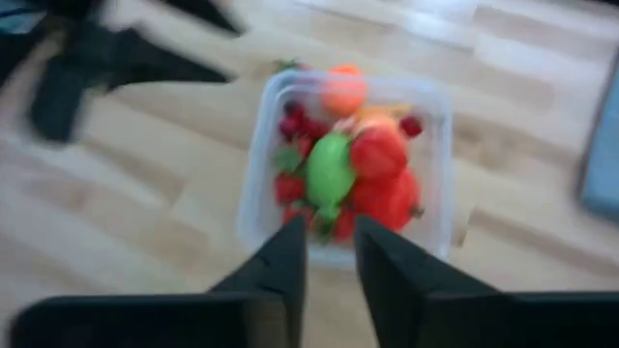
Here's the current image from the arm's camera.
What is the depth value of point (378, 31)? (Unit: millimeters) Digits only.
395
Please report the distance between the lens and point (461, 60). (Unit: millimeters) Digits only.
375
Depth reading at point (518, 27)? (Unit: millimeters) Digits only.
386
I'm trying to figure out if point (338, 220) or point (21, 190) is closer to the camera. Which?
point (338, 220)
Depth reading at point (30, 82)? (Unit: millimeters) Digits only.
394
